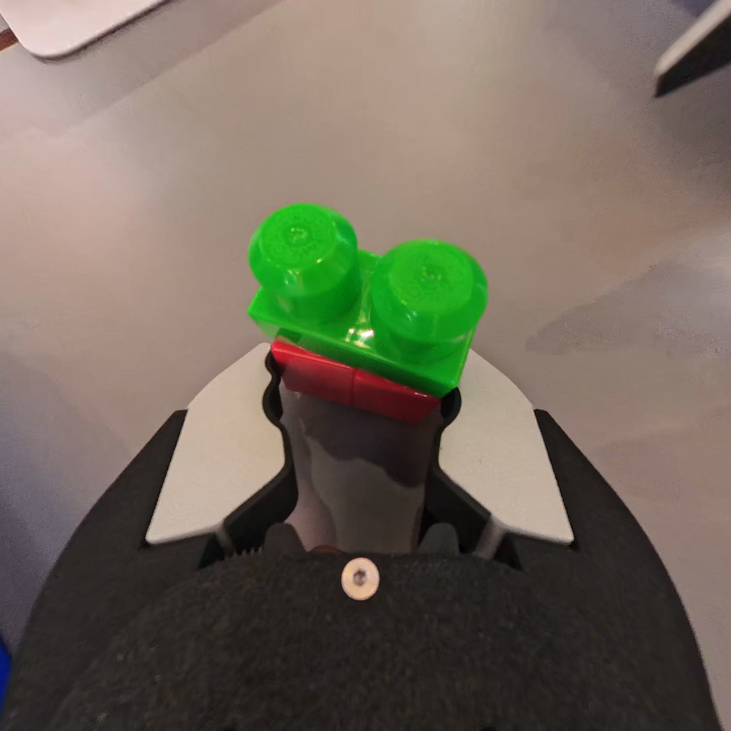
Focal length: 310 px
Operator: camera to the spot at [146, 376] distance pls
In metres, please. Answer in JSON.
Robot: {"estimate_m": 0.166}
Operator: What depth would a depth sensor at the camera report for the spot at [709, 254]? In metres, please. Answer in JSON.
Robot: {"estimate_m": 0.165}
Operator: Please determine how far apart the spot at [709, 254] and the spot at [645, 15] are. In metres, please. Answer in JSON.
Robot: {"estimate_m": 0.182}
